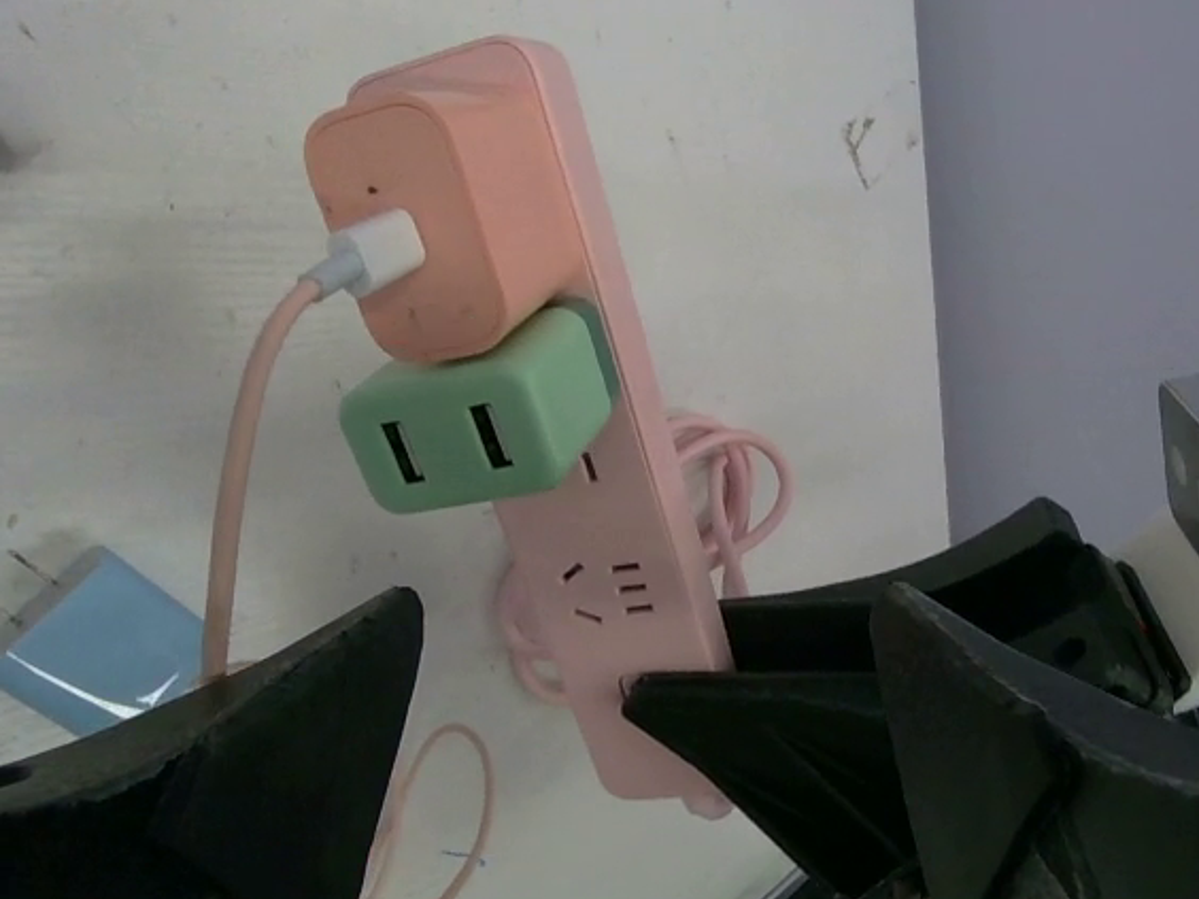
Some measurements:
To put the green plug at the light blue charger, which way in the frame must it move? Answer with up or down.
down
The green plug is fixed in place; which horizontal direction should the light blue charger be shifted to reach it?
right
Which is true of the green plug compared with the light blue charger: it is farther from the camera, or it is closer to the camera?
closer
